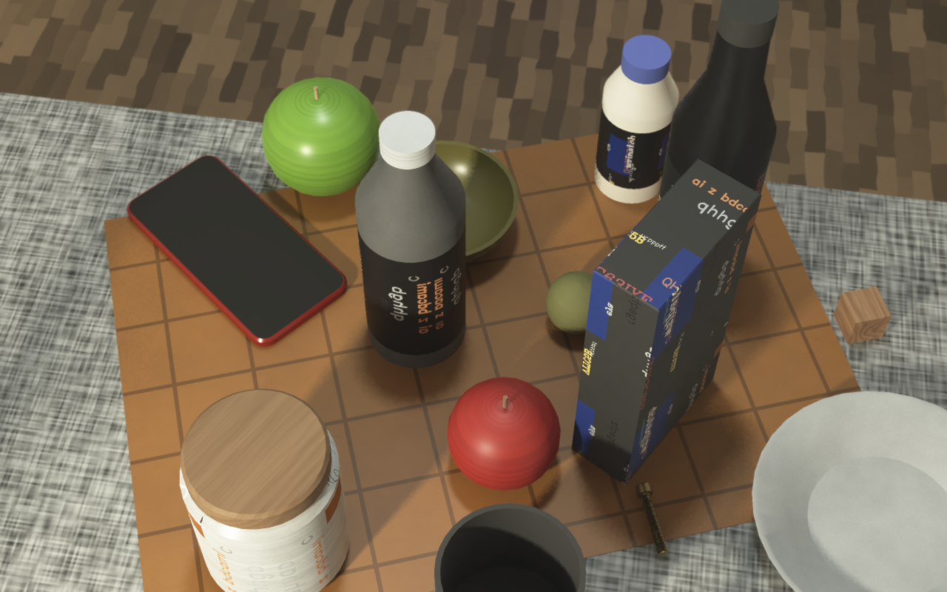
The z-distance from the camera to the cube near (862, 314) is 88 cm.
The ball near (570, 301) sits 87 cm from the camera.
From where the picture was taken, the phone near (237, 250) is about 93 cm away.
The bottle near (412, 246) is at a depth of 78 cm.
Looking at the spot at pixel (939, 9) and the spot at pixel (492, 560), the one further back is the spot at pixel (939, 9).
